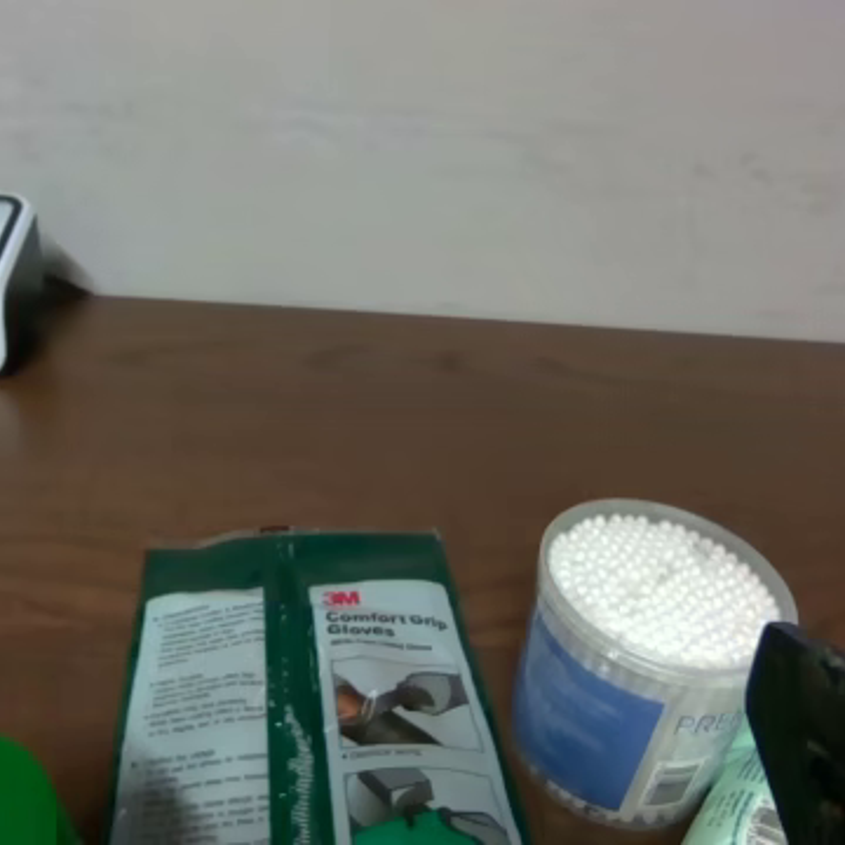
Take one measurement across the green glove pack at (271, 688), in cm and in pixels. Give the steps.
True size ≈ 13.4 cm
Opposite edges: (125, 688), (482, 688)
Size in the image = 482 − 125 = 357 px
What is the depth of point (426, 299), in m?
0.625
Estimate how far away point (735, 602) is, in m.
0.238
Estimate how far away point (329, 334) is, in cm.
57.8
